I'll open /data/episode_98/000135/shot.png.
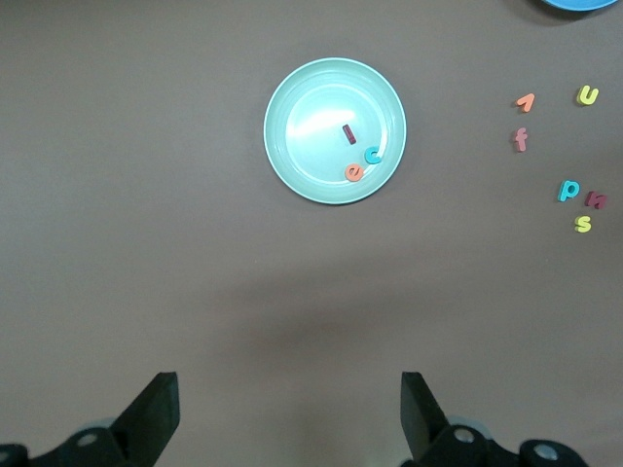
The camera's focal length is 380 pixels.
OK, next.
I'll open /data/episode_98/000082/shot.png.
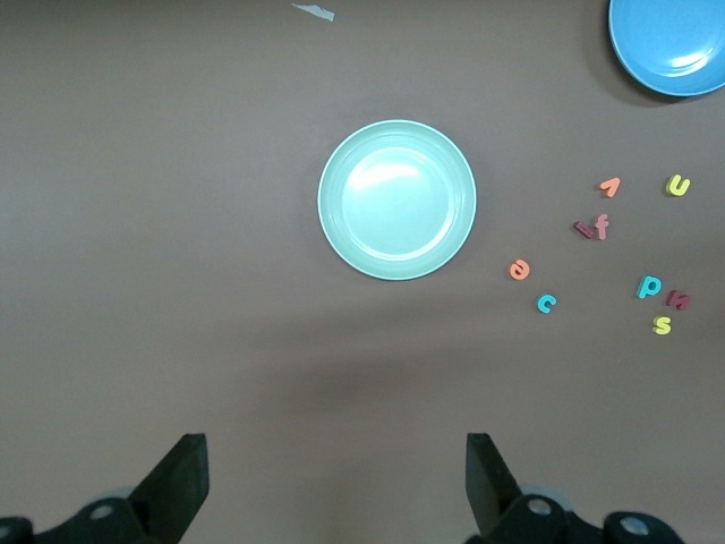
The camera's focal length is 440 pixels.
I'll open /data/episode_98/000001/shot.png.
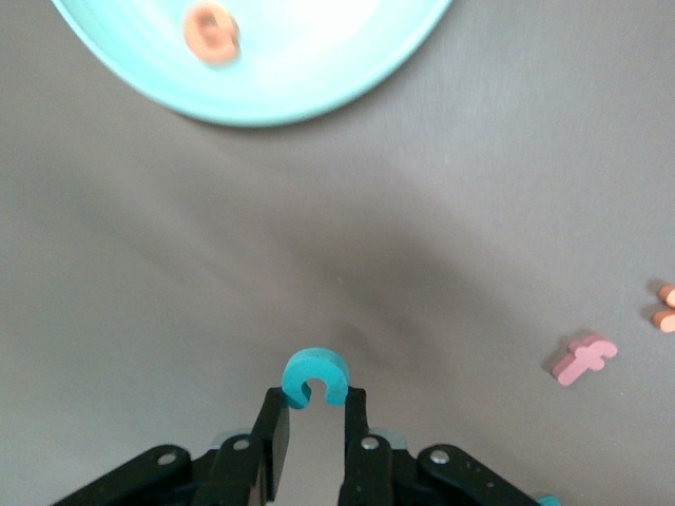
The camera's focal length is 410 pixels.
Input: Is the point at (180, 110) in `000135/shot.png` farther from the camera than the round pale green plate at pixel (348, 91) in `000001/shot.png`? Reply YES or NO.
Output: YES
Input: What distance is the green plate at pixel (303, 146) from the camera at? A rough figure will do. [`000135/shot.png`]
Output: 54 centimeters
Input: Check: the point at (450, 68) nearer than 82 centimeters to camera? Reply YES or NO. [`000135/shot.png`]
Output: YES
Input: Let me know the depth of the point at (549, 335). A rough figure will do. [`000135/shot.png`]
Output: 59 centimeters
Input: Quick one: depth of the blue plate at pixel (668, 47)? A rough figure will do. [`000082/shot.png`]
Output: 55 centimeters
